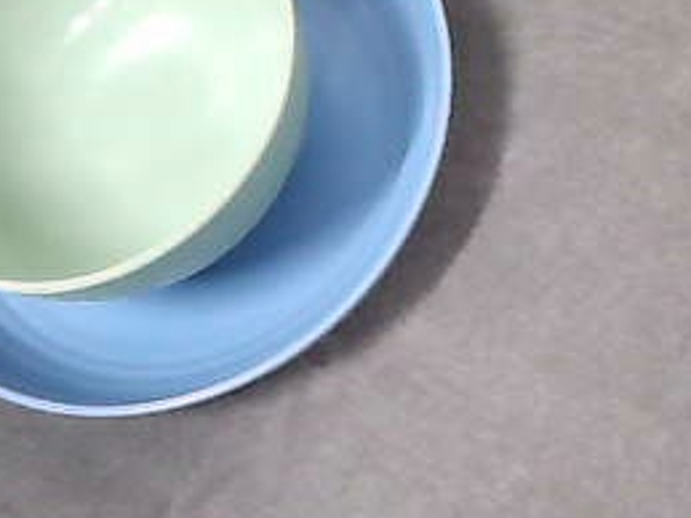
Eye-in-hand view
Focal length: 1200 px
The estimated depth of the spot at pixel (524, 140) from the camera is 15.1 inches.
The spot at pixel (625, 140) has a depth from the camera of 14.7 inches.
The vector from the spot at pixel (593, 300) to the spot at pixel (153, 377) has a length of 5.4 inches.
The spot at pixel (593, 300) has a depth from the camera of 14.0 inches.
The spot at pixel (153, 377) has a depth from the camera of 15.0 inches.
The camera is separated from the spot at pixel (137, 49) by 16.8 inches.
